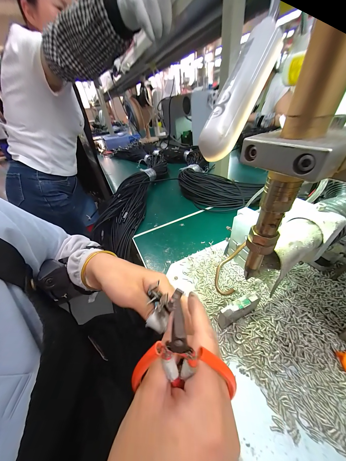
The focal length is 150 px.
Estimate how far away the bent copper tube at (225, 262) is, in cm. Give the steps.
Edges: (244, 241), (230, 294)
Physical span ≈ 5.9 cm
Span in pixels = √((244 − 230)² + (294 − 241)²) = 55 px
Distance from the camera = focal length × physical span ÷ span in pixels = 150 × 5.9 ÷ 55 = 16.1 cm
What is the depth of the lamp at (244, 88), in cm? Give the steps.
Edges: (275, 22), (206, 160)
Physical span ≈ 9.6 cm
Span in pixels = √((275 − 206)² + (160 − 22)²) = 154 px
Distance from the camera = focal length × physical span ÷ span in pixels = 150 × 9.6 ÷ 154 = 9.4 cm
